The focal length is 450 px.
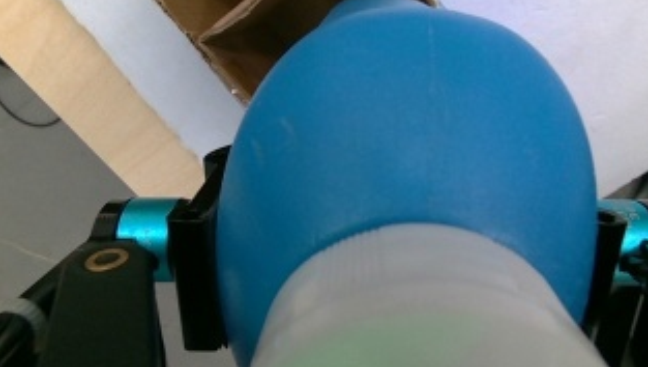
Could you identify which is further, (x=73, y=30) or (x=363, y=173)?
(x=73, y=30)

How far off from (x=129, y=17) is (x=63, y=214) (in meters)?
1.065

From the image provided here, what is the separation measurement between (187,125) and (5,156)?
1.086m

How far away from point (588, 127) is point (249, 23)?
287 millimetres

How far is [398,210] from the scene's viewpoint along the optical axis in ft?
0.219

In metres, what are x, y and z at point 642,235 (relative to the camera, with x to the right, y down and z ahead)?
(0.060, 0.010, 0.083)

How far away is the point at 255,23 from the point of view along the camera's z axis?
12.08 inches

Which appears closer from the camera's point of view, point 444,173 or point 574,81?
point 444,173

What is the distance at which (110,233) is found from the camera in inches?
3.41

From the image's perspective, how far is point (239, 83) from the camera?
0.711ft

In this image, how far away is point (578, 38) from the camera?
1.120 ft

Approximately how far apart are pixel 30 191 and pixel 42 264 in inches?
8.90

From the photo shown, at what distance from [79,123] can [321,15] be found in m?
0.252

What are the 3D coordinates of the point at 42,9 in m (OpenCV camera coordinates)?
(-0.243, -0.150, 0.386)

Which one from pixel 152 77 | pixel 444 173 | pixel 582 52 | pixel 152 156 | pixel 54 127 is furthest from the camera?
pixel 54 127

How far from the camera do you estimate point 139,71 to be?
0.389 m

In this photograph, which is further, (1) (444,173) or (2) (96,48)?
(2) (96,48)

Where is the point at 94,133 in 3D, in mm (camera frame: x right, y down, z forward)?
(-217, -47, 427)

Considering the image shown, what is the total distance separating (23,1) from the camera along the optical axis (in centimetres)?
38.5

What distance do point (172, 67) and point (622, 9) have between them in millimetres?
364

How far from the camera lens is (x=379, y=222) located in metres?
0.067

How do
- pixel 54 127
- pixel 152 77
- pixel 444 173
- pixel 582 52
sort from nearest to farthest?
pixel 444 173 → pixel 582 52 → pixel 152 77 → pixel 54 127

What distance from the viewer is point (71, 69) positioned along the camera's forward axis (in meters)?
0.406
